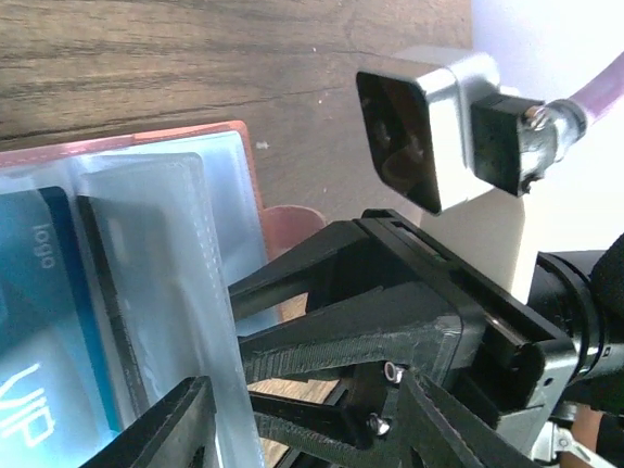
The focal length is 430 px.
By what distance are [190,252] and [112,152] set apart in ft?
0.217

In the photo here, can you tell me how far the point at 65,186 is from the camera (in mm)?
111

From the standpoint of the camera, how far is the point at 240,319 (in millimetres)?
145

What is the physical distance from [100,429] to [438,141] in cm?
12.7

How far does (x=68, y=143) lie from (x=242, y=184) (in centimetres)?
6.9

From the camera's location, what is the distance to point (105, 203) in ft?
0.342

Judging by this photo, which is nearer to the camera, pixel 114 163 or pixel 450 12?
pixel 114 163

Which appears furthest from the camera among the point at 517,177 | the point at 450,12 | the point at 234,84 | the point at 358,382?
the point at 450,12

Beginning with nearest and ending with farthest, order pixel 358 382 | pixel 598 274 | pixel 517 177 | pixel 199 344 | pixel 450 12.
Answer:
1. pixel 199 344
2. pixel 517 177
3. pixel 358 382
4. pixel 598 274
5. pixel 450 12

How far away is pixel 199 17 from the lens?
0.163 metres

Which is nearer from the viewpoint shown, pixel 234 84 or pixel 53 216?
pixel 53 216

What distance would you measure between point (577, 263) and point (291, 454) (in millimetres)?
171

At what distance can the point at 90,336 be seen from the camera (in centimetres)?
11.8

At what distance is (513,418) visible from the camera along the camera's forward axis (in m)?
0.112

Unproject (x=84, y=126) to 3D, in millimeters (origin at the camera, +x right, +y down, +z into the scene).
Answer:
(-68, -32, 126)

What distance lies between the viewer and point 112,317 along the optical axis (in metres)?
0.124

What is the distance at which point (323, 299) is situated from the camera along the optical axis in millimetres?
157

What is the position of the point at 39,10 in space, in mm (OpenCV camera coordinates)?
(-74, -61, 115)

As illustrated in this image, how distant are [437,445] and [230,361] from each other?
1.70 inches

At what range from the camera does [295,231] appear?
7.95 inches

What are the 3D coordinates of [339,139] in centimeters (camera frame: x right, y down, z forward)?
(1.6, -5.7, 26.2)

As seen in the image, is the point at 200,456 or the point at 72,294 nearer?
the point at 200,456

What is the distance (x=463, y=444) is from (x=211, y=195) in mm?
123
